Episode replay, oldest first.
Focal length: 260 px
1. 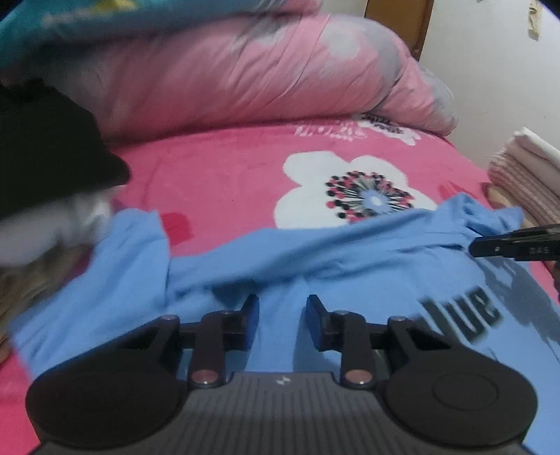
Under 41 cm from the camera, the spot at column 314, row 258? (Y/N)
Y
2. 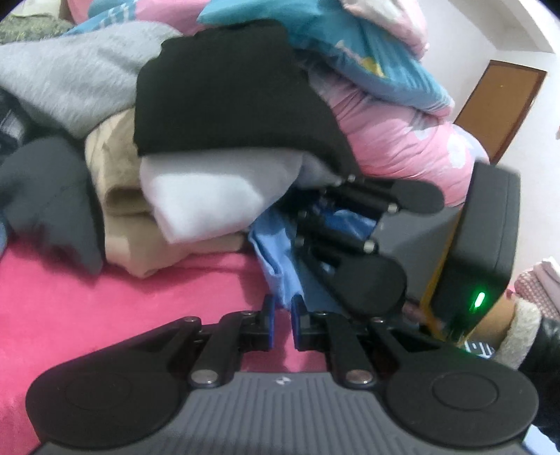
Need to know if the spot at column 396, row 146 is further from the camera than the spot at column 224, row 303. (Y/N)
Y
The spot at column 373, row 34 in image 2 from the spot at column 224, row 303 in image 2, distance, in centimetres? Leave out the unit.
37.7
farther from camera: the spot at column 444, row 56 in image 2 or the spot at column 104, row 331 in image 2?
spot at column 444, row 56 in image 2
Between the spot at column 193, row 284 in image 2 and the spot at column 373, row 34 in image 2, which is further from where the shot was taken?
spot at column 373, row 34 in image 2
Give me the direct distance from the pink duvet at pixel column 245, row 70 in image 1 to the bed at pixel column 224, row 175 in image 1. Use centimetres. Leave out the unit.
17.9
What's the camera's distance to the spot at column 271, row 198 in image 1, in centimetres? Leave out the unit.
25.9
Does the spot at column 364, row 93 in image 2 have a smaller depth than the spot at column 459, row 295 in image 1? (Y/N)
N
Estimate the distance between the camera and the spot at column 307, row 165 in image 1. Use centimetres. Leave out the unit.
32.2
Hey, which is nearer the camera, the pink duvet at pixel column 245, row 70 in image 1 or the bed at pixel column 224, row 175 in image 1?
bed
